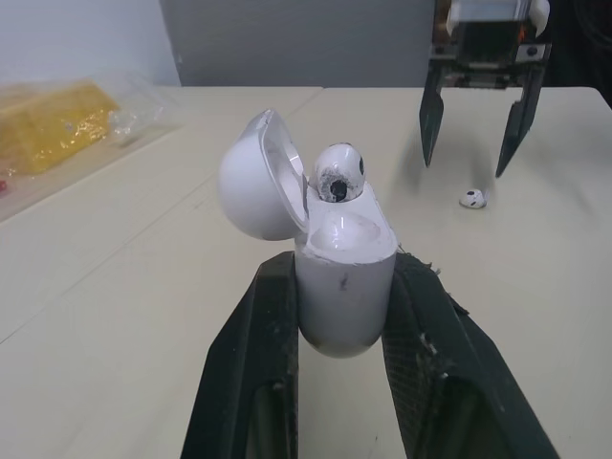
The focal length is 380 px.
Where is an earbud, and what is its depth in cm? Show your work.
Location: (338, 177)
Edges: (337, 144), (337, 202)
Span in the image = 202 - 144 = 58 px
Physical span ≈ 1.3 cm
Distance from the camera = focal length * physical span / span in the image = 380 * 1.3 / 58 = 8.5 cm
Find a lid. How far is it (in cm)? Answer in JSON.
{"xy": [262, 181], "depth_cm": 6.9}
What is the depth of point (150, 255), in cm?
29.0
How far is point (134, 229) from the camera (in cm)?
32.4
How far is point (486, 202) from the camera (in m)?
0.288
